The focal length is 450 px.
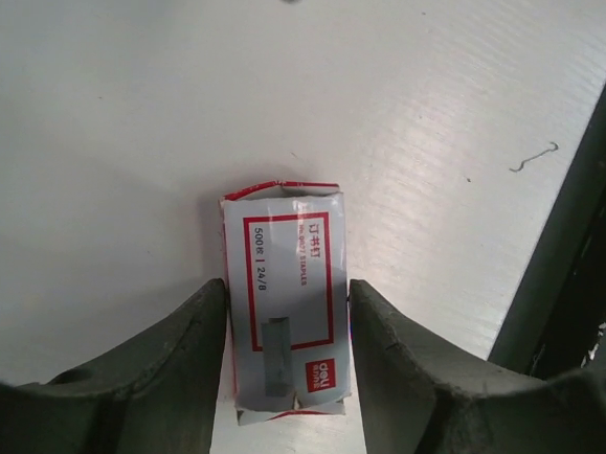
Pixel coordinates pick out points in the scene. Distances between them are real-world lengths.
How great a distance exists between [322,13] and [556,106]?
9.4 cm

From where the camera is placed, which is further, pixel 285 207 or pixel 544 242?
pixel 544 242

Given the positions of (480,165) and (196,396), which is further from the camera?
(480,165)

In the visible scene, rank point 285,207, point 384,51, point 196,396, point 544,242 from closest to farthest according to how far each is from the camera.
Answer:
point 196,396
point 285,207
point 384,51
point 544,242

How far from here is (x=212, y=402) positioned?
4.65 inches

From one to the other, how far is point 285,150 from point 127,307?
7.3 centimetres

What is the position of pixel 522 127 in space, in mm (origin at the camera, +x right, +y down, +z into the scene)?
(81, -37, 169)

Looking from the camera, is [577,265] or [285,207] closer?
[285,207]

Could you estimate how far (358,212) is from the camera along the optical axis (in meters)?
0.16

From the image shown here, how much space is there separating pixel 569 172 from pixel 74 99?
0.18 m

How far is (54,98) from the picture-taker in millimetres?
136

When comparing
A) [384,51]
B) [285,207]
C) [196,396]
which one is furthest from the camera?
[384,51]

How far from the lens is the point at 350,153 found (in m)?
0.16

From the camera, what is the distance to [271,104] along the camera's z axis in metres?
0.15

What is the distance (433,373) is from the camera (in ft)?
0.24

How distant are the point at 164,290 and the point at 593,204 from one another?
0.552 ft

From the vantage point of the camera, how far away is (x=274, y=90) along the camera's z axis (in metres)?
0.15

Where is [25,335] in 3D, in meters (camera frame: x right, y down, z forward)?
(-0.088, 0.034, 0.140)

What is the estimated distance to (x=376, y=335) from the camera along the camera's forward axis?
0.10m

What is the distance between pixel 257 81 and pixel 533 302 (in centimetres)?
13.6

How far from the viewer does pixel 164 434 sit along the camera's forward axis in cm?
7.5

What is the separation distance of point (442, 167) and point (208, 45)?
90 millimetres

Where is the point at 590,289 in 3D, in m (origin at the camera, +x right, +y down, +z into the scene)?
(0.117, 0.025, 0.184)
